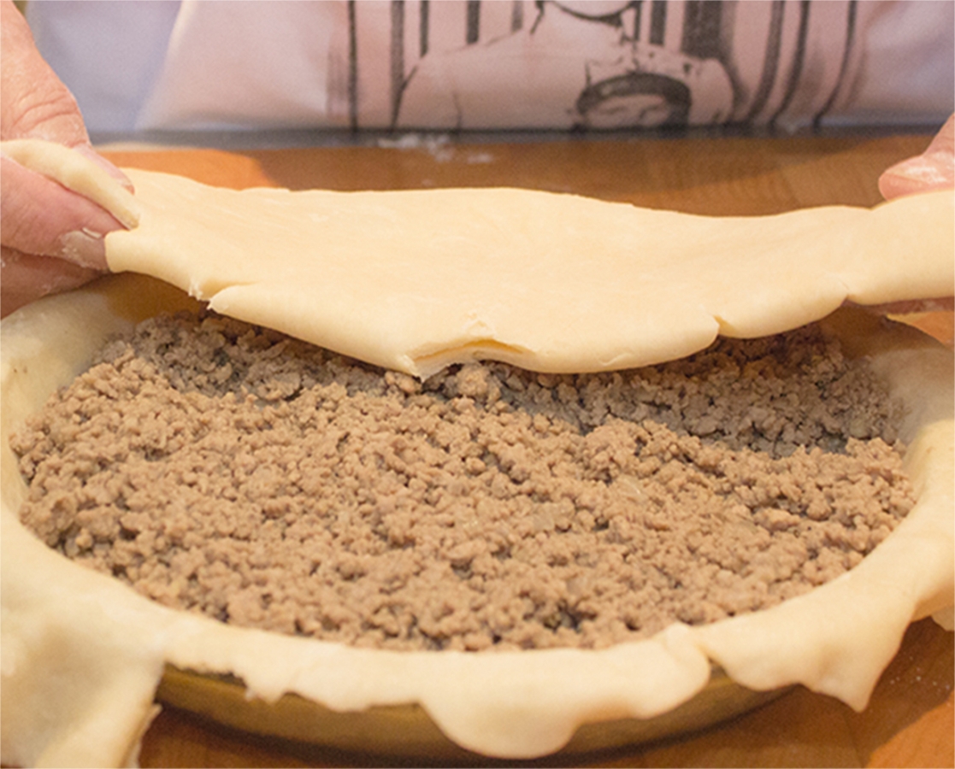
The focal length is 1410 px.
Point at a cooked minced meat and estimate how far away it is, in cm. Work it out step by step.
Position in the image: (462, 489)
Endpoints: (26, 475), (909, 496)
Apparent span = √((909 - 26)² + (496 - 475)²) = 883 px
Real span ≈ 20.5 cm
Depth = focal length · real span / apparent span = 1410 · 20.5 / 883 = 32.7 cm
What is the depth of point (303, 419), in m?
0.341
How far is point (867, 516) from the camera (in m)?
0.322
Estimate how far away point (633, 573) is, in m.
0.309
